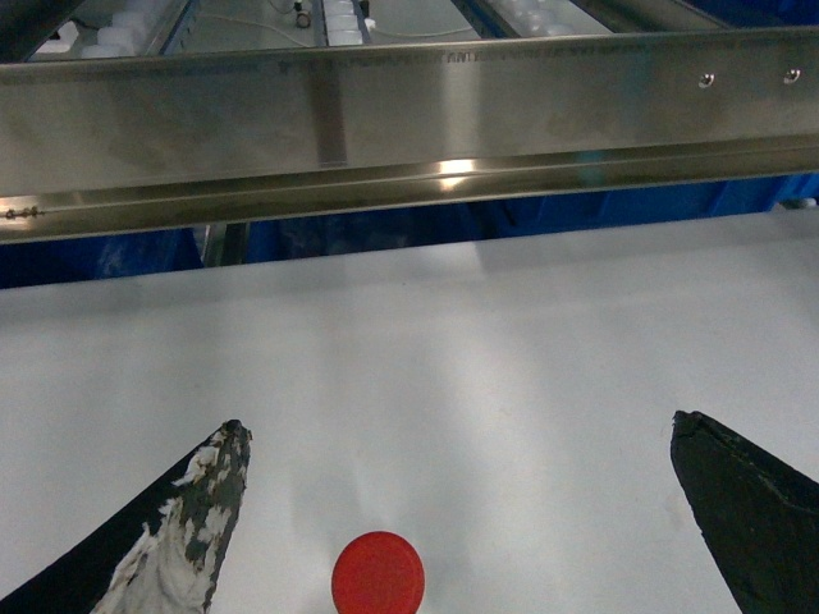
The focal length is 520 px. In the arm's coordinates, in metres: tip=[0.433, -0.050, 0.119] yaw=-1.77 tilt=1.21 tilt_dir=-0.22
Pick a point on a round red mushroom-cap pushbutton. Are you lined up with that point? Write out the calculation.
Round red mushroom-cap pushbutton: pixel (379, 569)
Where the gripper would land, going straight down: (431, 587)
Error right in the image ~ -0.021 m
Error up in the image ~ 0.007 m
Image right, in the arm's axes = (cos(yaw), sin(yaw)) = (cos(-1.77), sin(-1.77)) = (-0.198, -0.980)
Image up, in the arm's axes = (-sin(yaw), cos(yaw)) = (0.980, -0.198)
Move = error right * image right + error up * image up = -0.021 * (-0.198, -0.980) + 0.007 * (0.980, -0.198) = (0.011, 0.019) m
New position = tip + move = (0.433, -0.050) + (0.011, 0.019) = (0.444, -0.031) m
Distance to move = sqrt(0.011**2 + 0.019**2) = 0.022 m
Lined up (within 0.02 m)? 0.022 >= 0.02, so no
